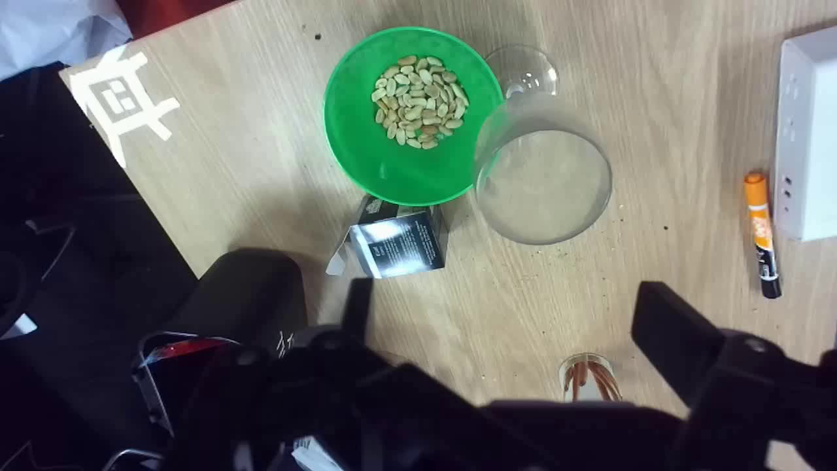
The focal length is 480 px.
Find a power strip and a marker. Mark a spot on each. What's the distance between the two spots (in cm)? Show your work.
Power strip: at (813, 140), depth ≈ 39.5 cm
Marker: at (762, 236), depth ≈ 49.2 cm
Difference in the image plane ≈ 8.3 cm
Depth difference = 49.2 - 39.5 = 9.7 cm
Straight-line distance = √(difference in the image plane² + depth difference²) = √(8.3² + 9.7²) = 12.8 cm
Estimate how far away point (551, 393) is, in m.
0.685
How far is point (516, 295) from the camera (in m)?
0.598
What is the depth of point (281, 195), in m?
0.567
